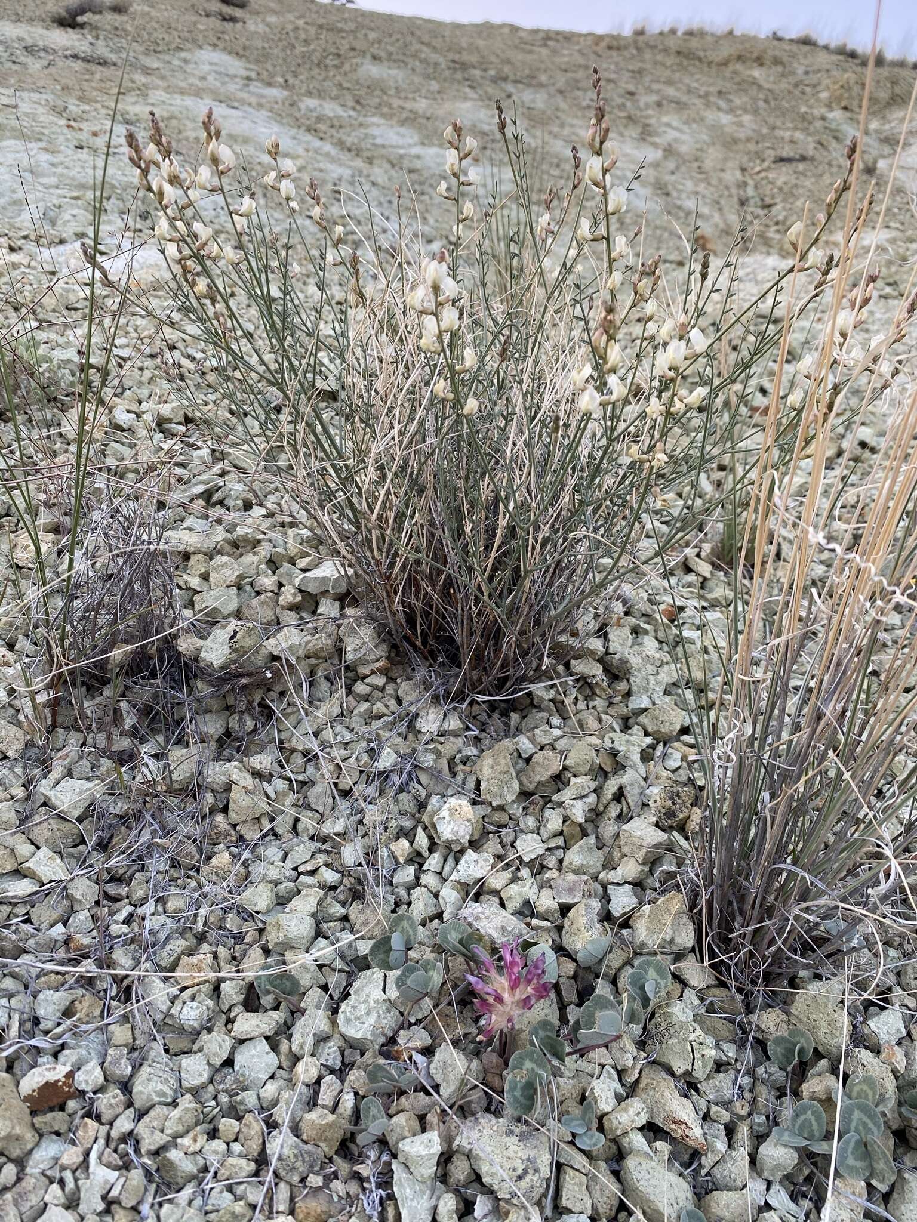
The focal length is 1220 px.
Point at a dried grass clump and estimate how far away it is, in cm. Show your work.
Position in the image: (119, 582)
Opposite edges: (119, 489), (121, 677)
Span in the image = sqrt((121 - 119)^2 + (677 - 489)^2) = 188 px
Real span ≈ 9.2 cm
Depth = focal length * real span / span in the image = 1220 * 9.2 / 188 = 59.7 cm
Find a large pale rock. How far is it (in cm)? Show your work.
Position in the image: (506, 1156)
Opposite edges: (464, 1122), (544, 1187)
Span in the image = sqrt((544 - 464)^2 + (1187 - 1122)^2) = 103 px
Real span ≈ 3.8 cm
Depth = focal length * real span / span in the image = 1220 * 3.8 / 103 = 45.0 cm
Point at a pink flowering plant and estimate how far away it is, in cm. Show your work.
Position in the image: (506, 987)
Opposite edges: (480, 1039), (519, 940)
Span in the image = sqrt((519 - 480)^2 + (1039 - 940)^2) = 106 px
Real span ≈ 4.1 cm
Depth = focal length * real span / span in the image = 1220 * 4.1 / 106 = 47.2 cm
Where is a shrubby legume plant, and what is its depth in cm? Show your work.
Position in the image: (474, 383)
Opposite edges: (157, 236), (734, 495)
Span in the image = sqrt((734 - 157)^2 + (495 - 236)^2) = 632 px
Real span ≈ 31.3 cm
Depth = focal length * real span / span in the image = 1220 * 31.3 / 632 = 60.4 cm
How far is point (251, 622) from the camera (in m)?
0.61
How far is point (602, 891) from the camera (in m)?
0.54
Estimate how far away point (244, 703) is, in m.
0.60
